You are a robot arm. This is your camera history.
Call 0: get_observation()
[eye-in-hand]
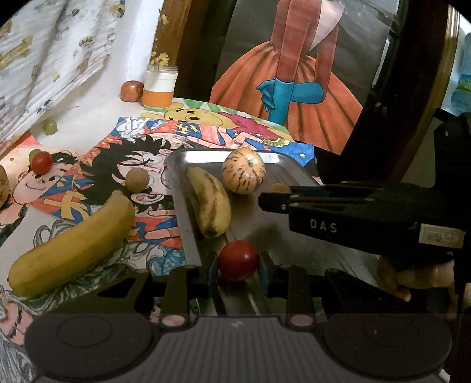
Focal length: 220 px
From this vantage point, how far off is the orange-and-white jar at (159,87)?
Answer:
The orange-and-white jar at (159,87) sits about 43.4 centimetres away.
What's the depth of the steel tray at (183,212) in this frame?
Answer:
I'd estimate 19.8 centimetres.
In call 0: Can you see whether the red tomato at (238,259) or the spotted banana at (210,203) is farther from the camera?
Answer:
The spotted banana is more distant.
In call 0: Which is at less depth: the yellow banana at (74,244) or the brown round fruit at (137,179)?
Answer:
Should be the yellow banana.
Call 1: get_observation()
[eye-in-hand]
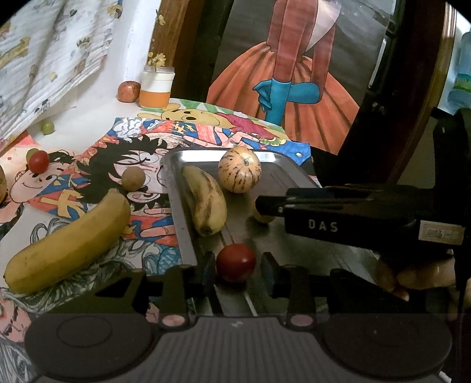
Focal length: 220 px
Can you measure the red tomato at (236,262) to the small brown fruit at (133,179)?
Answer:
approx 14.0 centimetres
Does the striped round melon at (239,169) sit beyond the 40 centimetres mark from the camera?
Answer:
No.
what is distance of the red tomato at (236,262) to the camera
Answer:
The red tomato at (236,262) sits about 14.8 centimetres away.
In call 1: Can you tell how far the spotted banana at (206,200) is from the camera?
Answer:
Somewhere near 19.5 centimetres.
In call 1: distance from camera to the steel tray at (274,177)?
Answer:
It's roughly 31.3 centimetres from the lens.
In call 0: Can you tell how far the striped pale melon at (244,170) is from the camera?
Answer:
Around 23.5 centimetres.
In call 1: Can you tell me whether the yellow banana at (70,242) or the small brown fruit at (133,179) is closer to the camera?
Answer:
That would be the yellow banana.
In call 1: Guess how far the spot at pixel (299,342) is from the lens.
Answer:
The camera is 4.9 centimetres from the spot at pixel (299,342).
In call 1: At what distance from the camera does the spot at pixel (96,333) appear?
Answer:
4.5 centimetres.
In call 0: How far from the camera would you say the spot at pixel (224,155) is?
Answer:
The depth is 32.0 centimetres.
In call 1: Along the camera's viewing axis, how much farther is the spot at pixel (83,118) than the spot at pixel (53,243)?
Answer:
It's 23.2 centimetres deeper.
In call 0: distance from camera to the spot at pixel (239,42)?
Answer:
Approximately 61.4 centimetres.
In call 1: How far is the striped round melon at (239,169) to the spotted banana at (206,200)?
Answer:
Just about 6.0 centimetres.
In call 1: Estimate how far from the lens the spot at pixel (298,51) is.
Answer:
About 62.5 centimetres.
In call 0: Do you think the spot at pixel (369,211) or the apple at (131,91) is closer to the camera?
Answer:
The spot at pixel (369,211) is nearer the lens.
